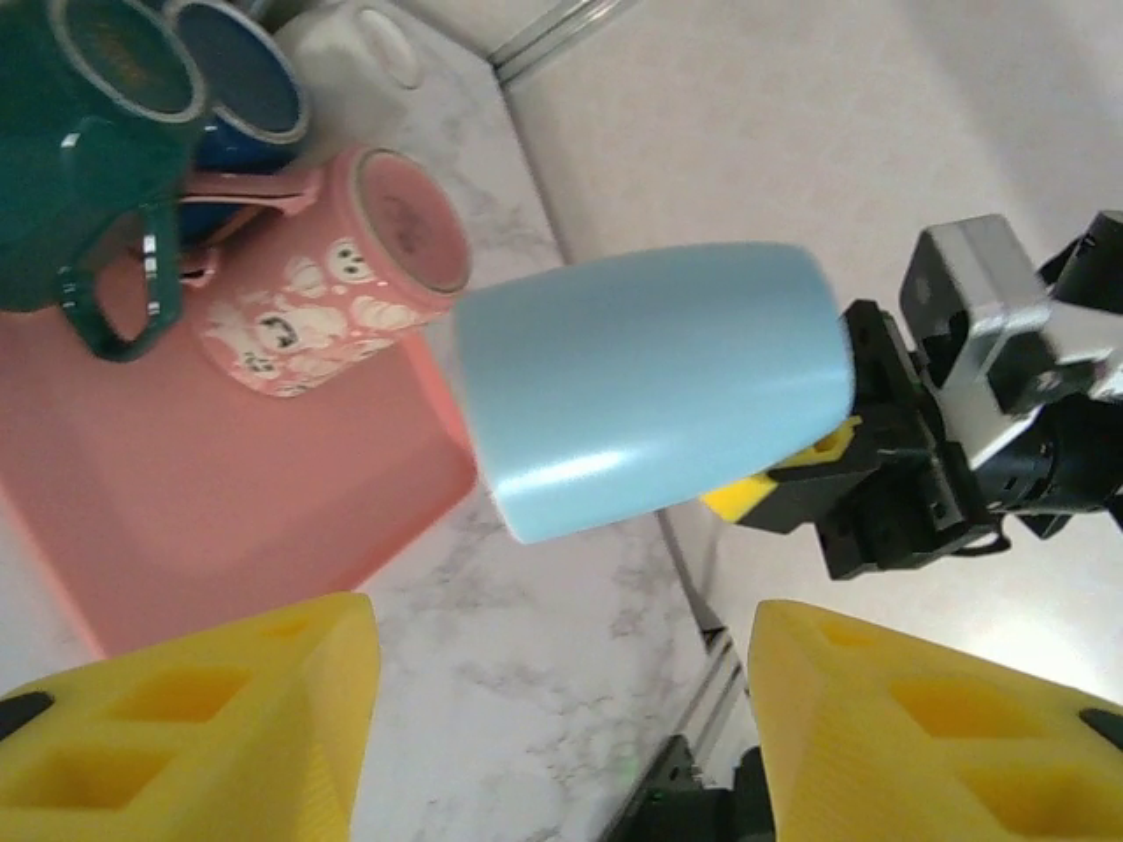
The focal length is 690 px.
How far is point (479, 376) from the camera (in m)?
0.18
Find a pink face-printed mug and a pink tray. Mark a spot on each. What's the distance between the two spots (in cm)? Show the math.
Pink face-printed mug: pixel (325, 281), depth ≈ 29.8 cm
Pink tray: pixel (185, 500), depth ≈ 30.2 cm
Difference in the image plane ≈ 11.5 cm
Depth difference = 30.2 - 29.8 = 0.4 cm
Total distance = √(difference in the image plane² + depth difference²) = √(11.5² + 0.4²) = 11.5 cm
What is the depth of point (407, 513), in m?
0.42
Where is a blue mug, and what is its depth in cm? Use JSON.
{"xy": [255, 132], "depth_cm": 29.3}
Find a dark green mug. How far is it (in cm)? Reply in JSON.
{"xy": [102, 100], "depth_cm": 20.5}
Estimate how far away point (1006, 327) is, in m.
0.20
